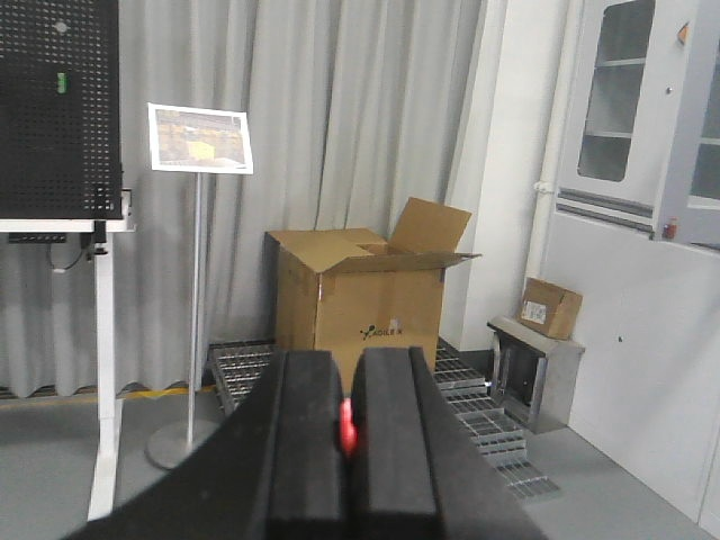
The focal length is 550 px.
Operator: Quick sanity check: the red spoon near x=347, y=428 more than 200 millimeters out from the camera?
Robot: no
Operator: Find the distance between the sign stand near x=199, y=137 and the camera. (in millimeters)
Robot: I'd say 1637 millimeters.
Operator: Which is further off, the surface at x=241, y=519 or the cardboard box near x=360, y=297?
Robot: The cardboard box near x=360, y=297 is the more distant one.
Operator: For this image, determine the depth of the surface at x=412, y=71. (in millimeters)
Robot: Around 2318 millimeters.
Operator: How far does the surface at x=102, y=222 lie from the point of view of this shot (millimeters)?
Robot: 1385 millimeters, roughly.
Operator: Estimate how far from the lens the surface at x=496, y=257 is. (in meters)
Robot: Maybe 2.596 meters.
